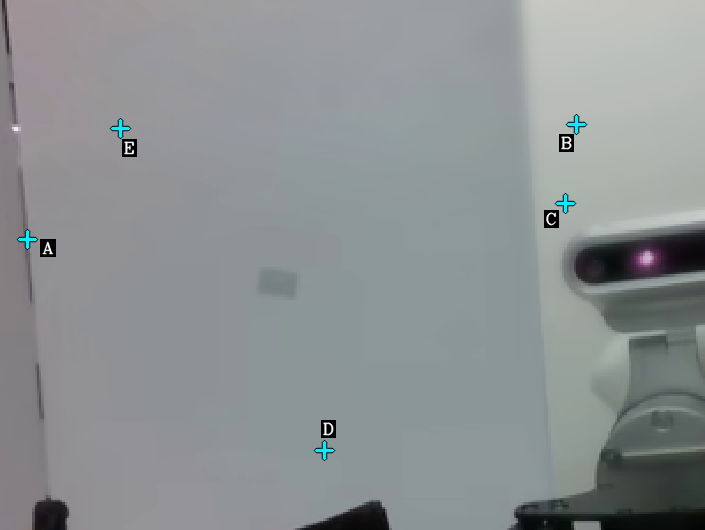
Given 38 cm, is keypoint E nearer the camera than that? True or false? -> false
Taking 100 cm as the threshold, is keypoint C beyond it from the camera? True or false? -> true
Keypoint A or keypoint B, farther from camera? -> For keypoint A versus keypoint B, the deeper object is keypoint B.
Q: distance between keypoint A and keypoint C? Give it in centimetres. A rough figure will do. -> A straight line from keypoint A to keypoint C would be 131 cm long.
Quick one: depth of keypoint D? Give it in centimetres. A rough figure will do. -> Keypoint D sits 86 cm from the camera.
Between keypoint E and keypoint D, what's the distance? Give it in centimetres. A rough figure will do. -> The estimated distance from keypoint D to keypoint E is 28 cm.
